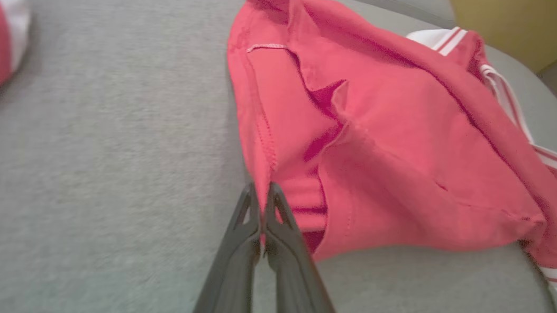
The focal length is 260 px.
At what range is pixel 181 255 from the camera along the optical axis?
0.127 metres

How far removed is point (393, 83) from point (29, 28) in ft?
0.839

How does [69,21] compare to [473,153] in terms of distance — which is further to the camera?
[473,153]

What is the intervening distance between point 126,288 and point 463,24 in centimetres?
88.9

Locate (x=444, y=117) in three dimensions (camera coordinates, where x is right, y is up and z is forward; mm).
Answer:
(130, 31, 210)

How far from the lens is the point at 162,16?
0.658ft

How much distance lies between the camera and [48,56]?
0.150 m

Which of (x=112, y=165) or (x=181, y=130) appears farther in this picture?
(x=181, y=130)

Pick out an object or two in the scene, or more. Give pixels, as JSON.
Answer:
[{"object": "garment", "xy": [399, 153]}, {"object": "hem", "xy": [266, 142]}]

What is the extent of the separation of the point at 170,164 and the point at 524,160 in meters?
0.272

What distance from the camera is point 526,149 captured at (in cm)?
21.8

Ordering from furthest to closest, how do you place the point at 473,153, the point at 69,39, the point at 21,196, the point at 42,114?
1. the point at 473,153
2. the point at 69,39
3. the point at 42,114
4. the point at 21,196

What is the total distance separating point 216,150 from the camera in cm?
16.0

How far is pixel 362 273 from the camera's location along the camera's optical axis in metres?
0.160

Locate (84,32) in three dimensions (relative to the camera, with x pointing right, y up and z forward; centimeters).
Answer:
(-13.2, 8.5, 16.8)

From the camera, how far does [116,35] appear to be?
0.577ft

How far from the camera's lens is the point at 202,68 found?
187 mm

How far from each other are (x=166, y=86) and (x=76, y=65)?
5.6cm
